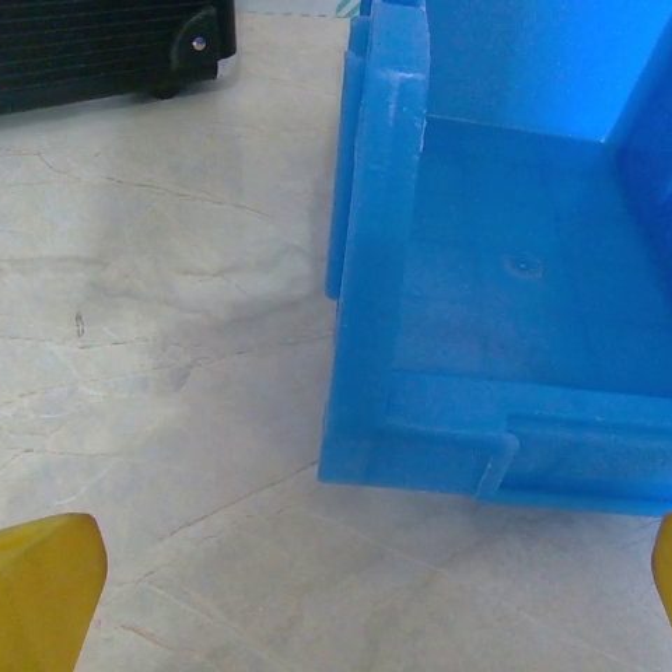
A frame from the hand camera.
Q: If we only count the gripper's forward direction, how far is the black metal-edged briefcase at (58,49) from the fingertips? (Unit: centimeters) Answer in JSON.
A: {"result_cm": 19.2}
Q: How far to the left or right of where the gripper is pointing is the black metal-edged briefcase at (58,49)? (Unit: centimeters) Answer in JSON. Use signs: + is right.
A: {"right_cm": -13.3}
